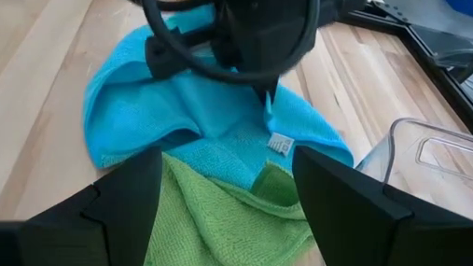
Q1. Lateral shift needed to align the end effector with the blue towel seen at 190,102? Give it in centimeters. Answer in a sentence.
A1. Relative to the jaws, the side-to-side position of the blue towel seen at 190,102 is 2.3 cm left.

Q2. Please tell me how far I should go up or down in the end effector's frame to center on the green towel seen at 228,229. Give it in centimeters. Answer in a sentence.
A2. The up/down offset of the green towel seen at 228,229 from the tool axis, in the end effector's frame, is 7.9 cm down.

Q3. Give me the range from the camera to the green towel seen at 228,229. Give it in centimeters. Answer in a sentence.
A3. The depth of the green towel seen at 228,229 is 18.2 cm.

Q4. Distance the end effector must still advance to come level with the blue towel seen at 190,102? Give it in centimeters. Answer in a sentence.
A4. Only counting the approach direction, the blue towel seen at 190,102 is forward of the fingertip plane by 16.9 cm.

